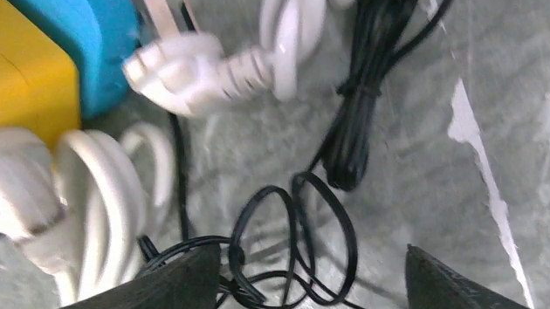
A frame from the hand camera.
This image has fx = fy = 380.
Approach-axis distance from fingertips to the yellow power block at (x=18, y=77), please. Answer in centimetres. Tell me briefly.
Answer: Roughly 1.8 centimetres ahead of the tips.
Align with the yellow power block at (x=18, y=77): left or right? Tell me briefly.
Answer: Left, judging by the image.
